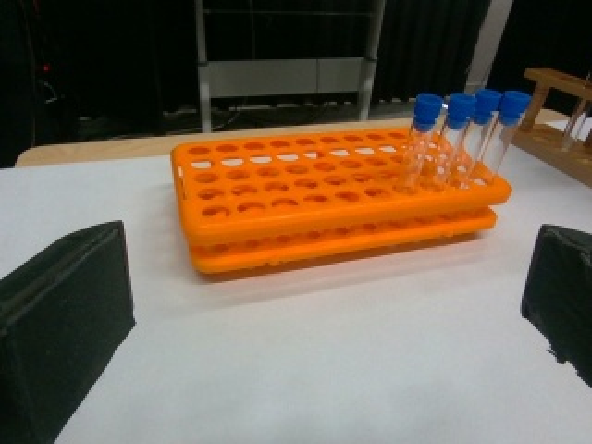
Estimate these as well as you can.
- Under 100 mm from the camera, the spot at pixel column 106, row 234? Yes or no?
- Yes
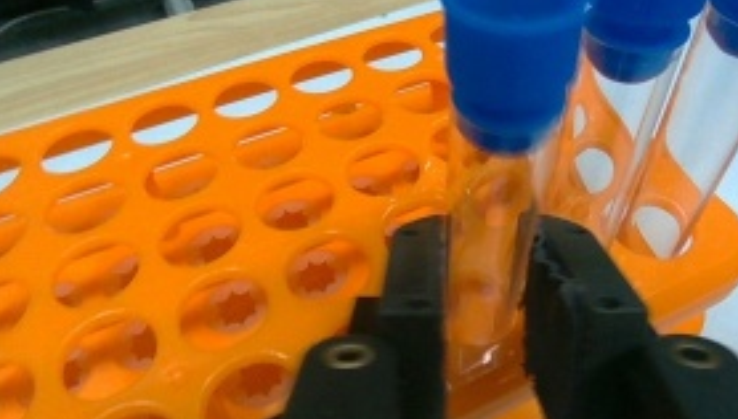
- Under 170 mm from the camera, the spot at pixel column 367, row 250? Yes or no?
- Yes
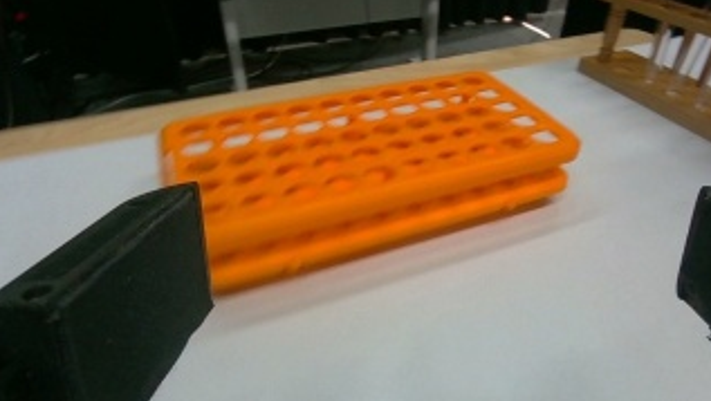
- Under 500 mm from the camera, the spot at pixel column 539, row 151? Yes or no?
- Yes
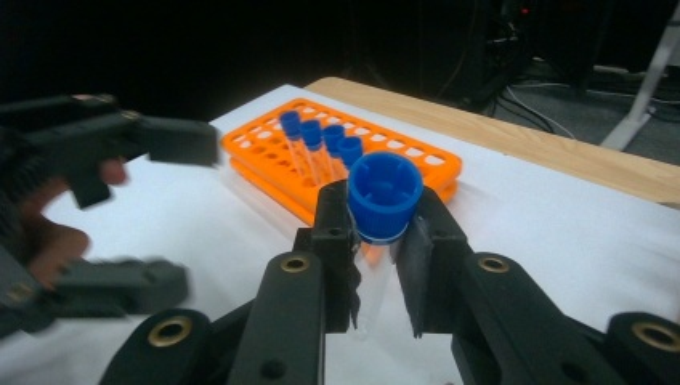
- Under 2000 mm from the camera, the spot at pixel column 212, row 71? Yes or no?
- Yes
